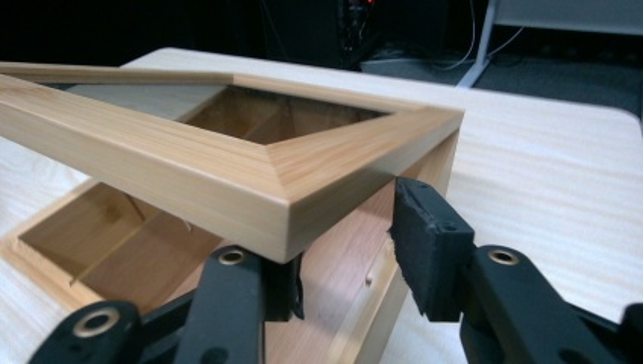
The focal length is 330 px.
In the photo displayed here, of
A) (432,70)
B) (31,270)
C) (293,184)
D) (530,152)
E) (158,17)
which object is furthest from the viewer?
(432,70)

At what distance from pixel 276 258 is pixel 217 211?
1.7cm

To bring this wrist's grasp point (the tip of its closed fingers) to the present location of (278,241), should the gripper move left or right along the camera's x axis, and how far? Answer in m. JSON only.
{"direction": "left", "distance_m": 0.018}

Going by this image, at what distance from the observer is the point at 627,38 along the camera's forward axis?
1800 mm

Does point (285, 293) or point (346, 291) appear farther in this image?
point (346, 291)

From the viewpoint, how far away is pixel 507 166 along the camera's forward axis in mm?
320

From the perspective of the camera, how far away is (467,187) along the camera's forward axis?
1.001 feet

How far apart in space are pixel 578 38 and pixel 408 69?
978 mm

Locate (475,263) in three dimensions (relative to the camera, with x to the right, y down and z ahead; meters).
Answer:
(0.032, 0.017, 0.069)

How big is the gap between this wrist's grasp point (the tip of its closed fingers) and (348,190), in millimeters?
29

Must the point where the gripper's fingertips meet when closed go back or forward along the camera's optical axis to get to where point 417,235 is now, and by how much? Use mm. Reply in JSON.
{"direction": "back", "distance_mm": 31}

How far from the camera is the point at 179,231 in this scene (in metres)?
0.238

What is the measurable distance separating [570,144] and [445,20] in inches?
68.37

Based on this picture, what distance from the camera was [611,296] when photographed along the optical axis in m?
0.217

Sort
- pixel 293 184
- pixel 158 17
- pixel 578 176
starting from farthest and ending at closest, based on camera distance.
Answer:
pixel 158 17 → pixel 578 176 → pixel 293 184

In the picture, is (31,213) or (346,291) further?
(31,213)

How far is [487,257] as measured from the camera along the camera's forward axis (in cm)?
6.9

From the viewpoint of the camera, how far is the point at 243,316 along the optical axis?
0.176ft

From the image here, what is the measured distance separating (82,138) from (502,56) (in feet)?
7.646

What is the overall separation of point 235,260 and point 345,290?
17.9 centimetres

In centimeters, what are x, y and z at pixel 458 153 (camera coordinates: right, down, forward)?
(14.3, -2.9, 34.2)

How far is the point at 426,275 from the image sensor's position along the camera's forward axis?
0.076 metres

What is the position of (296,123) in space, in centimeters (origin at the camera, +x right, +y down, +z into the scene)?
(-2.4, -5.6, 31.8)

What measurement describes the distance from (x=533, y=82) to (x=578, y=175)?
1744 mm

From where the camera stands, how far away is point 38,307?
0.253 m

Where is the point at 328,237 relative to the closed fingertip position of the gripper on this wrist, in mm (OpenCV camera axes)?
(-3, 39, 160)

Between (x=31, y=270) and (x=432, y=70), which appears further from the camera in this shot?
(x=432, y=70)
